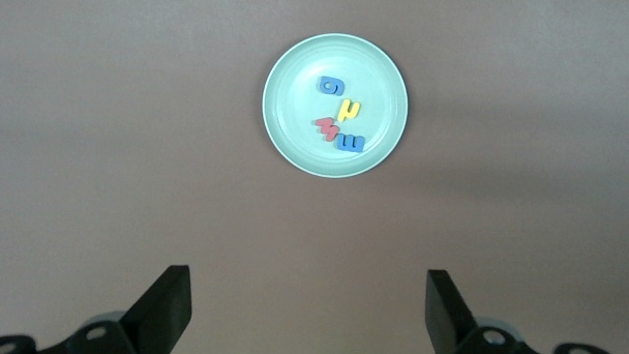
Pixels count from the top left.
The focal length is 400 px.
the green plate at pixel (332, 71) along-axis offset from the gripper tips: 41.0cm.
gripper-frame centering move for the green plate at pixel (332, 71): Right 0.7cm and up 11.9cm.
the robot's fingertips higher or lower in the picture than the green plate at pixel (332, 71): Lower.
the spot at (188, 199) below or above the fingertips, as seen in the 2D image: Above.
